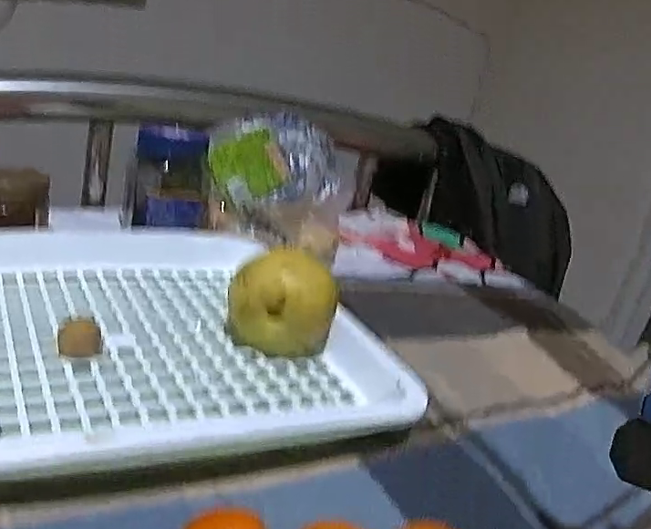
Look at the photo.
Kindly provide the distance between the small brown fruit near <81, 337> and the white tray near <131, 438>. Use centimetres.
=> Somewhere around 10 cm.
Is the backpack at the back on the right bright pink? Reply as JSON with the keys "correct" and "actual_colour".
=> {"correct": false, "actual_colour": "black"}
Camera-to-point at <417, 112> range? Use centimetres.
=> Approximately 220 cm.
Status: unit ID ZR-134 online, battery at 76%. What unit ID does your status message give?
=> ZR-134
Which would the camera see as farther away: the pear near <284, 315> or the white tray near <131, 438>?
=> The pear is deeper.
depth check: the point at <185, 302> vs the small brown fruit near <81, 337>, which is farther
=> Probably the point at <185, 302>.
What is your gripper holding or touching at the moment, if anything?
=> Nothing that can be seen.
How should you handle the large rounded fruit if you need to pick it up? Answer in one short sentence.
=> Grip it gently around its sides so that it doesn't bruise or roll away.
